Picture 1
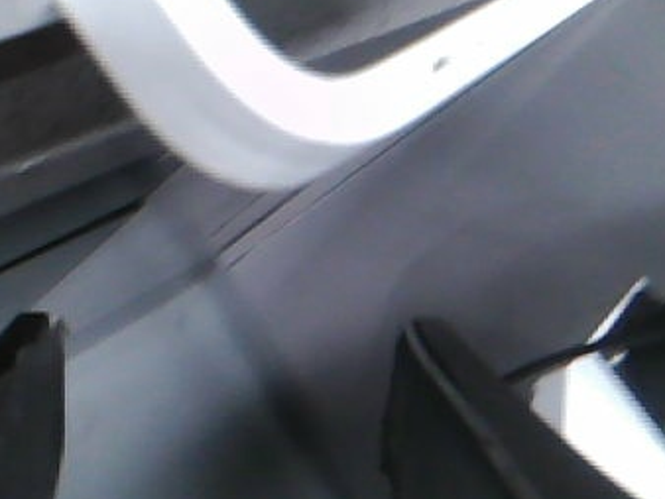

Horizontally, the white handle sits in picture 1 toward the left.
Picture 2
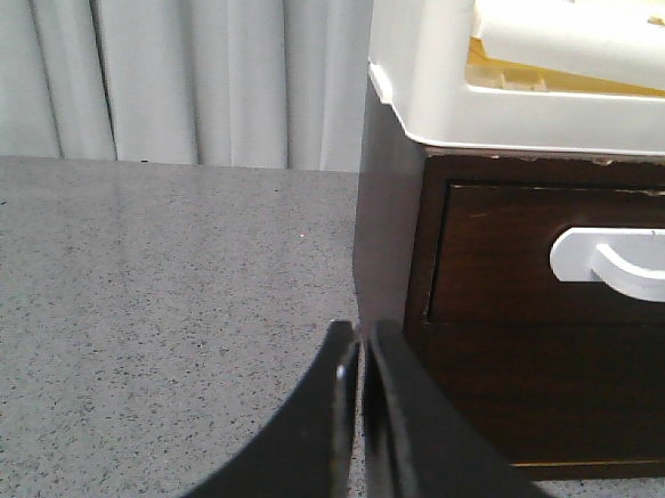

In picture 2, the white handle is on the right.
